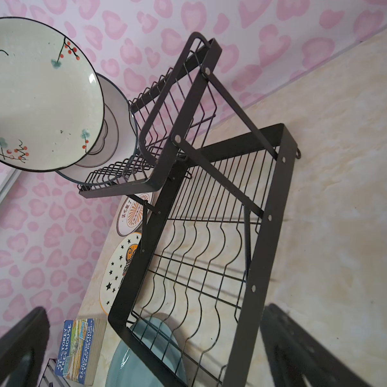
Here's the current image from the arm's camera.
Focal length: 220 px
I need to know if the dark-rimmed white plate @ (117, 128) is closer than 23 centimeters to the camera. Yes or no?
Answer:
no
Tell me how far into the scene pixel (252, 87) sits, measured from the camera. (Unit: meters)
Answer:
0.595 meters, roughly.
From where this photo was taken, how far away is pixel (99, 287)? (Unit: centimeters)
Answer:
Pixel (99, 287) sits about 65.8 centimeters away.
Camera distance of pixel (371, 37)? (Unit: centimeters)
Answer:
Pixel (371, 37) sits about 45.3 centimeters away.
